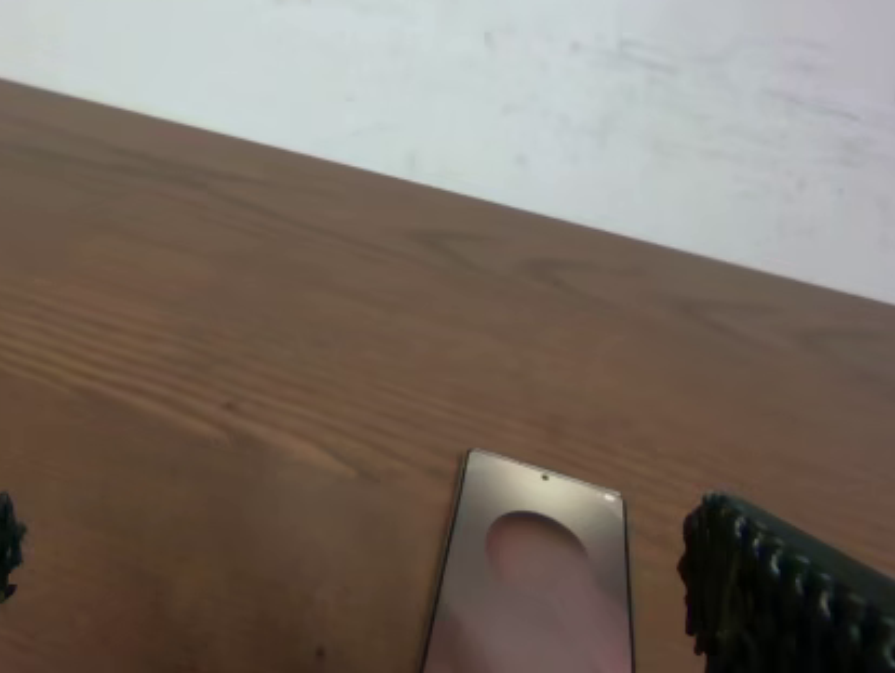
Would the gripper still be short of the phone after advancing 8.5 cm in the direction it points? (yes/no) Yes.
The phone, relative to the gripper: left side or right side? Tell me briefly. My answer: right.
